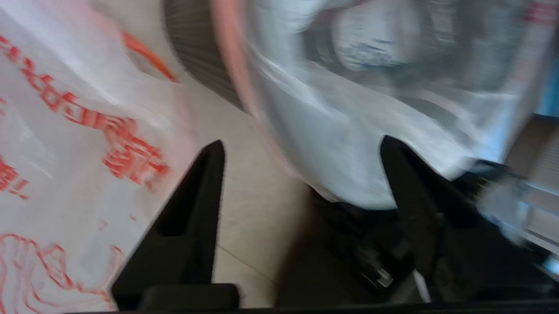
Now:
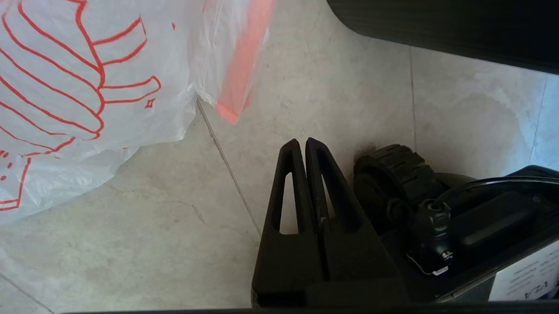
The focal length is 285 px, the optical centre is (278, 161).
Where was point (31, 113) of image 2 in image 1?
out of view
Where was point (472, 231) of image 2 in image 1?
[396, 244]
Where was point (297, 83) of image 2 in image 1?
[238, 158]
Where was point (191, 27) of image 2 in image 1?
[147, 213]
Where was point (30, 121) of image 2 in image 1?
out of view
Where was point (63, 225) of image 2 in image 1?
out of view
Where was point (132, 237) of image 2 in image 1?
out of view
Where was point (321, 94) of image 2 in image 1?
[260, 156]
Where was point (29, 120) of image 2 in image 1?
out of view
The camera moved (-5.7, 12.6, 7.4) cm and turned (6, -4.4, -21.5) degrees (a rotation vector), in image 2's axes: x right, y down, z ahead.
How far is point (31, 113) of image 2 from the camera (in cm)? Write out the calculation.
Same point in image 1: out of view, so can't triangulate
Estimated depth ≈ 18.1 cm
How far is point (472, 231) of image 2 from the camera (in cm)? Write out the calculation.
Same point in image 1: (396, 244)
Lens distortion: small
Without the rotation = (396, 244) rotated by (-6, 4.4, 21.5) degrees = (380, 326)
Parallax in y = 326 − 231 = 95 px
Pixels from centre = 326 − 161 = 165 px
Depth = (focal length × move down − pixels from centre × move ahead) / parallax = (285 × 12.6 − 165 × 7.4) / 95 = (3591 − 1221) / 95 = 2370 / 95 = 24.9 cm
